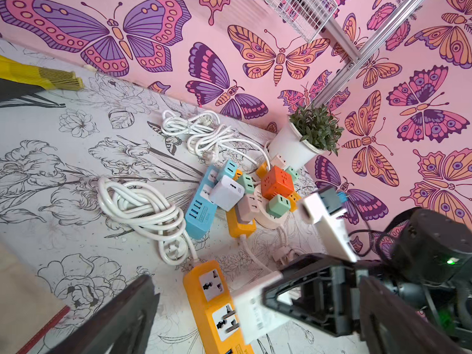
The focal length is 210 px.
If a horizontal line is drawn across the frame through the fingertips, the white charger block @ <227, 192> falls above it.
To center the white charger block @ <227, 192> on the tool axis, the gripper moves 58 millimeters to the left and 130 millimeters down.
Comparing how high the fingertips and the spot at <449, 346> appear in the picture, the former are higher.
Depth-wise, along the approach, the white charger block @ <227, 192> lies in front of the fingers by 269 millimeters.
